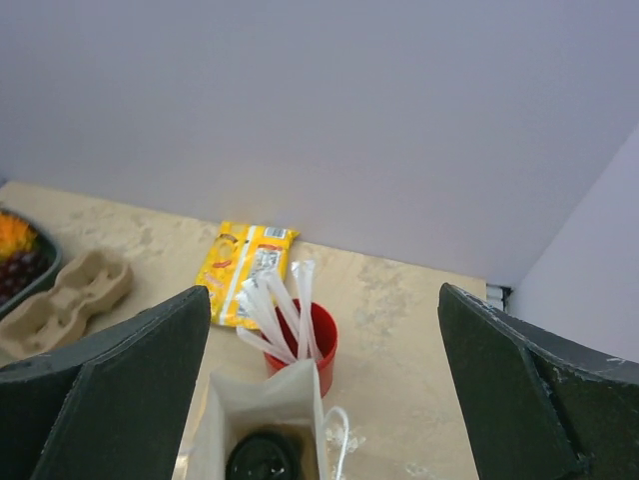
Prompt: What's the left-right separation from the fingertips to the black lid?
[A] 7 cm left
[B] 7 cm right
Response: A

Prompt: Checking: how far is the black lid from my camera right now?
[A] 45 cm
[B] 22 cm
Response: A

